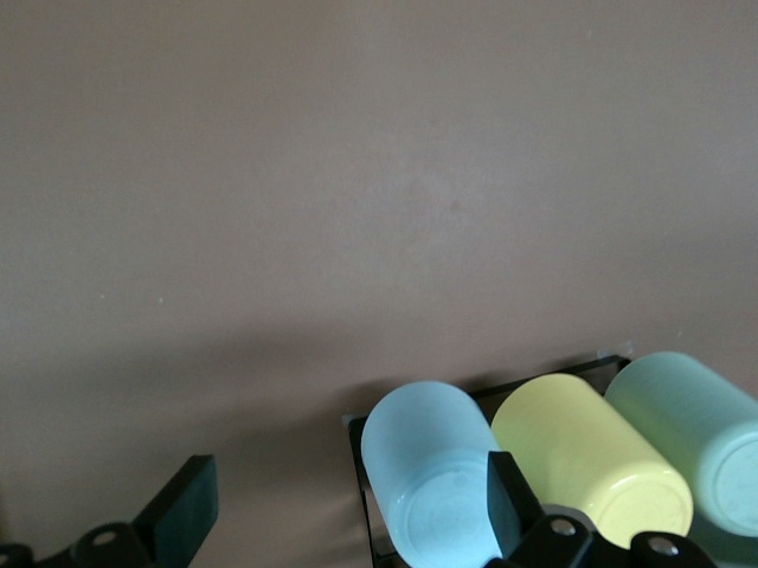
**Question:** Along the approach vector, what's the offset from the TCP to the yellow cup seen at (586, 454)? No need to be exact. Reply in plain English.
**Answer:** Counting only the direction the gripper points, the yellow cup seen at (586, 454) is ahead of the jaw tips by 4 cm.

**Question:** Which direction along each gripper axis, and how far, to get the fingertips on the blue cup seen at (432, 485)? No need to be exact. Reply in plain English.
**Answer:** To land the fingertips on the blue cup seen at (432, 485), translate the gripper 3 cm to the right, 2 cm down and 3 cm forward.

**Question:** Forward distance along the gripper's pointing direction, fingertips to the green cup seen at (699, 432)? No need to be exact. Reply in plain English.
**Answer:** The approach-axis offset between the TCP and the green cup seen at (699, 432) is 7 cm.

